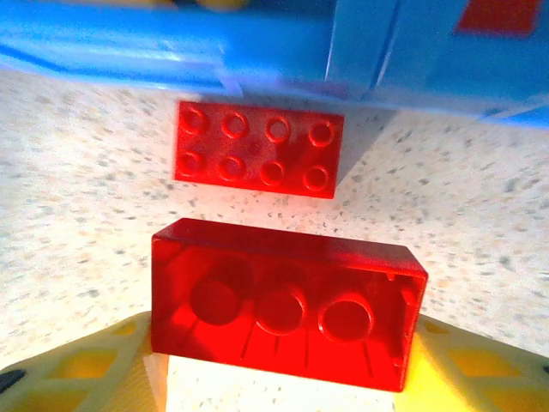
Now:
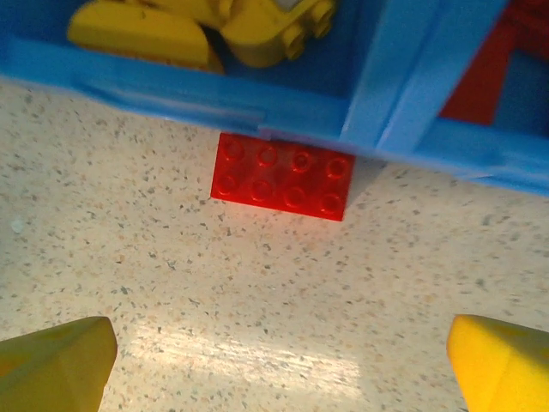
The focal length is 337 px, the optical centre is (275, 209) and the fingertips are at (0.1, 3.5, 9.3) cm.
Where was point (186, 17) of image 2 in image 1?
out of view
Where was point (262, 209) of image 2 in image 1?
[236, 190]
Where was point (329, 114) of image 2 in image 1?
[311, 46]
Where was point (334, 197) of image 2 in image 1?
[320, 171]
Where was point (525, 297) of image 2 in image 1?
out of view
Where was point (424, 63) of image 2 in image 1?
out of view
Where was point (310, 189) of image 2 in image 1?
[291, 162]
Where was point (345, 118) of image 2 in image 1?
[331, 45]
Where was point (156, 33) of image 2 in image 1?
out of view
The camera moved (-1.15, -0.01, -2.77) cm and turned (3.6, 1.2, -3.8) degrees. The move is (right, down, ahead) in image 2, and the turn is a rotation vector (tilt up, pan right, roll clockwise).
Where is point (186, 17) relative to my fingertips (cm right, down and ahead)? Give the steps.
In image 1: out of view, so can't triangulate
Depth by eye ≈ 14.2 cm
Right of the camera = (x - centre x) × depth / focal length = (186 - 275) × 14.2 / 337 = -3.8 cm
Down from the camera = (y - centre y) × depth / focal length = (17 - 209) × 14.2 / 337 = -8.1 cm
From the fingertips = (right, down, depth) - fingertips = (-3.8, -8.1, 14.2) - (0.1, 3.5, 9.3) = (-3.9, -11.6, 4.9) cm
Is that point where the fingertips would close? no
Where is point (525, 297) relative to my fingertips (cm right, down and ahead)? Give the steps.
In image 1: out of view, so can't triangulate
Depth by eye ≈ 16.8 cm
Right of the camera = (x - centre x) × depth / focal length = (525 - 275) × 16.8 / 337 = 12.5 cm
Down from the camera = (y - centre y) × depth / focal length = (297 - 209) × 16.8 / 337 = 4.4 cm
From the fingertips = (right, down, depth) - fingertips = (12.5, 4.4, 16.8) - (0.1, 3.5, 9.3) = (12.4, 0.9, 7.5) cm
Is that point where the fingertips would close? no
